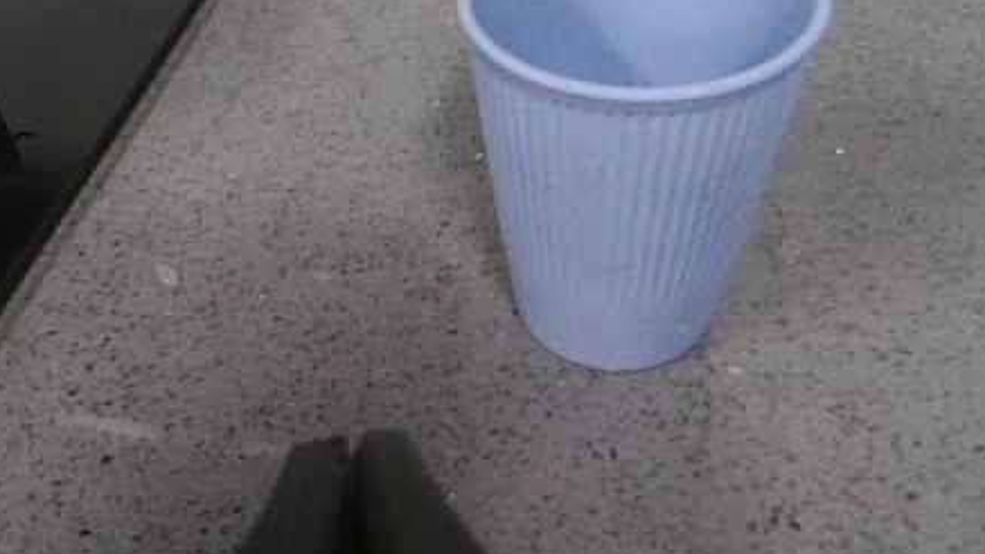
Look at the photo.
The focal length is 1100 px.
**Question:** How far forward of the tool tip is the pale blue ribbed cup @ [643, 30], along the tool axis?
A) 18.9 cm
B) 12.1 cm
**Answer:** A) 18.9 cm

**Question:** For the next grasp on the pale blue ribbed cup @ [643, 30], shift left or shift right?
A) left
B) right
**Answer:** B) right

